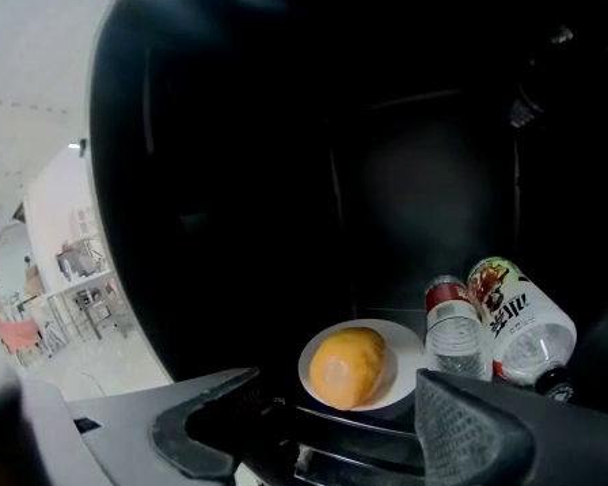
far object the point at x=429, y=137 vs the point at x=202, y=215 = point at x=429, y=137
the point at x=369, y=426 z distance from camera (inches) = 5.2
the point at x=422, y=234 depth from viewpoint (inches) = 11.8
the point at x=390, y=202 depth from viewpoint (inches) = 12.4
